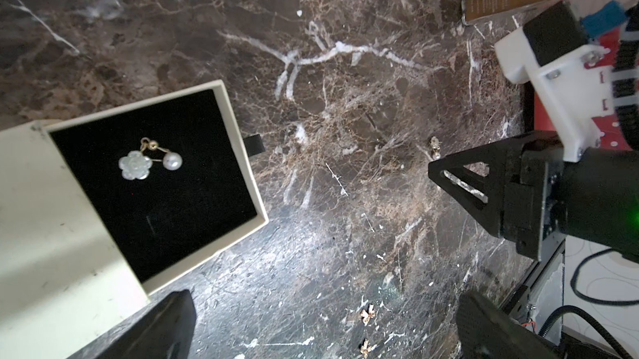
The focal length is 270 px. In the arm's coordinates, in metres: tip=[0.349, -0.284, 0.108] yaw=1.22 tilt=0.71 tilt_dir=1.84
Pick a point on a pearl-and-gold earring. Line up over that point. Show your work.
Pearl-and-gold earring: pixel (435, 145)
Where the gripper would land: (237, 227)
Error right in the image ≈ 0.210 m
Error up in the image ≈ 0.043 m
Image right, in the arm's axes = (cos(yaw), sin(yaw)) = (cos(1.22), sin(1.22)) = (0.344, 0.939)
Image up, in the arm's axes = (-sin(yaw), cos(yaw)) = (-0.939, 0.344)
Move = error right × image right + error up × image up = 0.210 × (0.344, 0.939) + 0.043 × (-0.939, 0.344) = (0.032, 0.212) m
Goal = tip + move = (0.349, -0.284) + (0.032, 0.212) = (0.381, -0.072) m
Distance to move = √(0.032² + 0.212²) = 0.214 m
Lined up before moving (within 0.02 m)? 0.214 ≥ 0.02, so no
